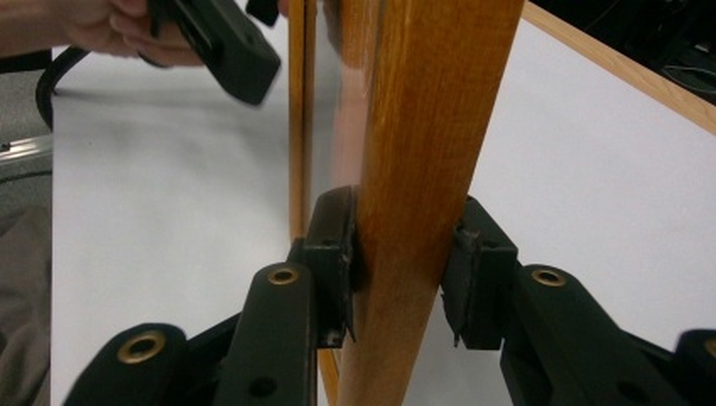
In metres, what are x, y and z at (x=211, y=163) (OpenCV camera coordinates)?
(-0.106, -0.029, 0.267)

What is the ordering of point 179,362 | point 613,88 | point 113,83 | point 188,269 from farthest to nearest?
point 613,88 → point 113,83 → point 188,269 → point 179,362

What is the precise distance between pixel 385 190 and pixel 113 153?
0.271 meters

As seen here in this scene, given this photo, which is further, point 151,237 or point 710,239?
point 710,239

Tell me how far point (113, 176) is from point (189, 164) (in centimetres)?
5.0

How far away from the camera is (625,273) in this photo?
0.741ft

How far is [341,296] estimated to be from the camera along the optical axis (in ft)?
0.239

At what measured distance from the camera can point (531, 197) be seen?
0.862 feet

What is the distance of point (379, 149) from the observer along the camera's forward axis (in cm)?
6.8

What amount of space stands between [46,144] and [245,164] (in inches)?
48.86

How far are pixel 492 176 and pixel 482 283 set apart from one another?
216 millimetres

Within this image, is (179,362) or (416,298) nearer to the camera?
(179,362)

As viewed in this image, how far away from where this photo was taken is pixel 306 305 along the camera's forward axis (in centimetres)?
6.2

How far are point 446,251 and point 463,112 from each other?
3.4cm

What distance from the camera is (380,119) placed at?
0.214 feet

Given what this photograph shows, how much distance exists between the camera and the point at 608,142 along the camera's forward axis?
0.305m

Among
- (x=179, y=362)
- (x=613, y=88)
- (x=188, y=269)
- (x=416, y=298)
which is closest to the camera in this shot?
(x=179, y=362)

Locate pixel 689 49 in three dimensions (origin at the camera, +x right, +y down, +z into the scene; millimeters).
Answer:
(1548, -710, 1702)

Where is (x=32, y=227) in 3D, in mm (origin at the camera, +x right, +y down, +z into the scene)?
(-256, 20, 287)

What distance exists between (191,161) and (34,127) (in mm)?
1311

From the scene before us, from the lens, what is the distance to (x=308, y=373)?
0.158 feet

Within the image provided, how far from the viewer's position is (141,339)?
0.189 ft
